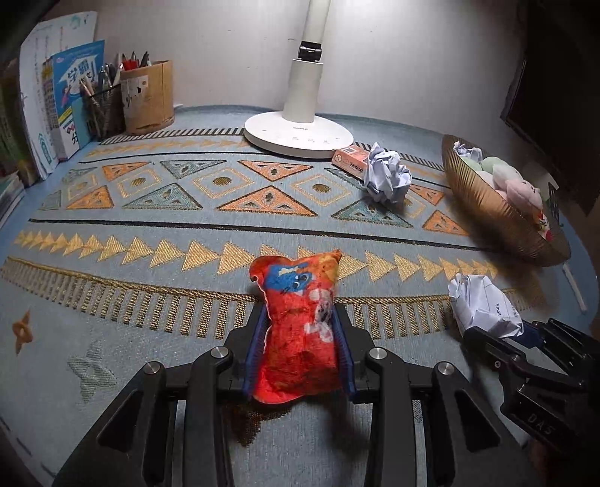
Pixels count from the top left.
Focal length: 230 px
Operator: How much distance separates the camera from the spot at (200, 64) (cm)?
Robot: The camera is 28.0 cm from the spot at (200, 64).
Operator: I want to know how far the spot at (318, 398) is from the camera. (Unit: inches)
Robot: Maybe 4.1 in.
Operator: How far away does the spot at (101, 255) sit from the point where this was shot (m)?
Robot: The camera is 0.136 m from the spot at (101, 255).
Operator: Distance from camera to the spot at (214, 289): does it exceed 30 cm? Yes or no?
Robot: No.
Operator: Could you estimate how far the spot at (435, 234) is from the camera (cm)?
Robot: About 21.2 cm from the camera.
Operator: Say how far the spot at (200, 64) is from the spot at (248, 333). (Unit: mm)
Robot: Just about 436 mm.
